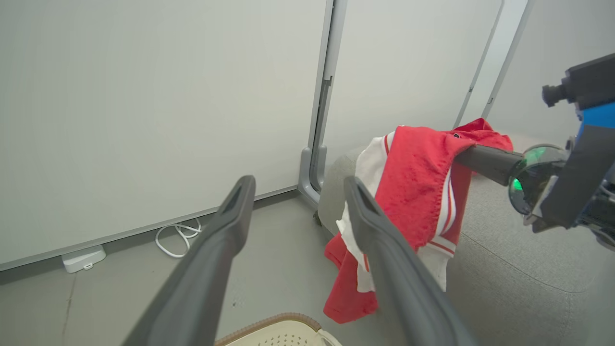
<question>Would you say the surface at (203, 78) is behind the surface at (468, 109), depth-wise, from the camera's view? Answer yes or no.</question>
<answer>No.</answer>
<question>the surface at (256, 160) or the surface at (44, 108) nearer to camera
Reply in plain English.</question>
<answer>Going with the surface at (44, 108).</answer>
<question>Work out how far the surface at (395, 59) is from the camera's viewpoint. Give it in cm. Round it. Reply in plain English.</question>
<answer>Approximately 93 centimetres.</answer>
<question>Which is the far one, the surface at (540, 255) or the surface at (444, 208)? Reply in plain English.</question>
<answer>It's the surface at (540, 255).</answer>
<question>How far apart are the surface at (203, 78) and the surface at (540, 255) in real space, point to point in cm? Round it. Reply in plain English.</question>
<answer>Roughly 75 centimetres in a straight line.</answer>
